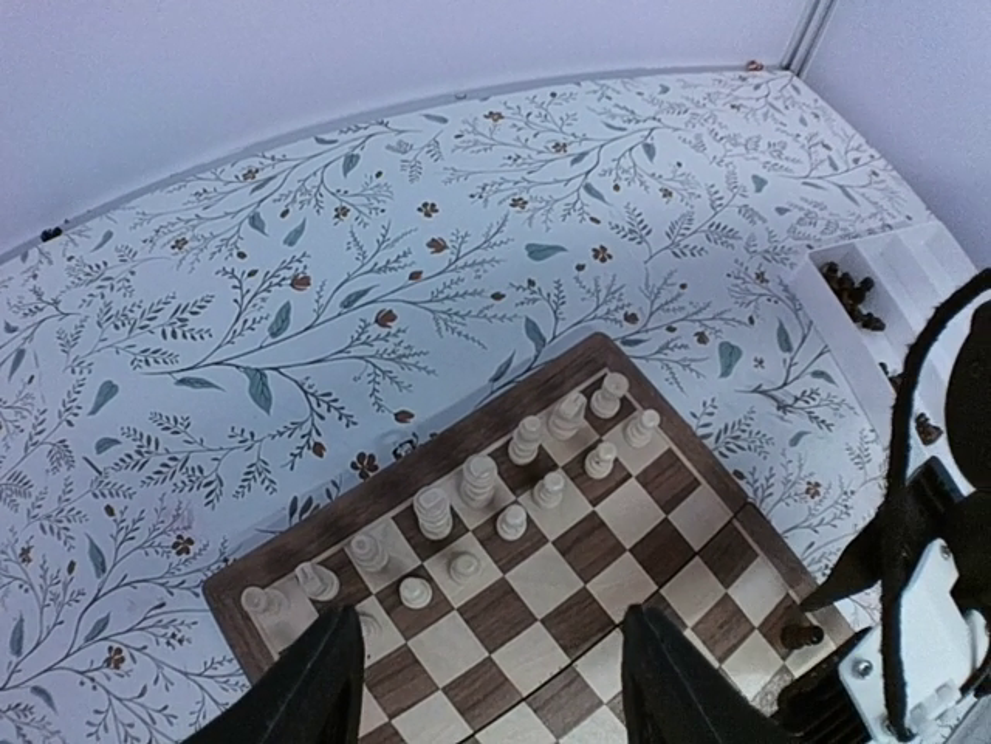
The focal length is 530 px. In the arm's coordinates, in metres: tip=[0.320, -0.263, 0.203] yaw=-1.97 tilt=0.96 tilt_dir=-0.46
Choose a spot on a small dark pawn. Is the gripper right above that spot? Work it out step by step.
Small dark pawn: pixel (796, 636)
Spot straight below the gripper: (465, 635)
Gap right in the picture ≈ 0.186 m
Gap up in the picture ≈ -0.017 m
Picture right, in the arm's axes = (cos(yaw), sin(yaw)) = (cos(-1.97), sin(-1.97)) = (-0.389, -0.921)
Picture up, in the arm's axes = (-sin(yaw), cos(yaw)) = (0.921, -0.389)
Move = gap right · picture right + gap up · picture up = 0.186 · (-0.389, -0.921) + (-0.017) · (0.921, -0.389) = (-0.088, -0.165) m
New position = tip + move = (0.320, -0.263) + (-0.088, -0.165) = (0.232, -0.428) m
Distance to move = √((-0.088)² + (-0.165)²) = 0.187 m
Lined up (within 0.02 m)? 0.187 ≥ 0.02, so no
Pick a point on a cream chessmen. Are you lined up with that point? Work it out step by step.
Cream chessmen: pixel (493, 557)
Spot straight below the gripper: (465, 635)
Gap right in the picture ≈ 0.013 m
Gap up in the picture ≈ 0.041 m
Picture right, in the arm's axes = (cos(yaw), sin(yaw)) = (cos(-1.97), sin(-1.97)) = (-0.389, -0.921)
Picture up, in the arm's axes = (-sin(yaw), cos(yaw)) = (0.921, -0.389)
Move = gap right · picture right + gap up · picture up = 0.013 · (-0.389, -0.921) + 0.041 · (0.921, -0.389) = (0.033, -0.028) m
New position = tip + move = (0.320, -0.263) + (0.033, -0.028) = (0.353, -0.291) m
Distance to move = √(0.033² + (-0.028)²) = 0.043 m
Lined up (within 0.02 m)? 0.043 ≥ 0.02, so no
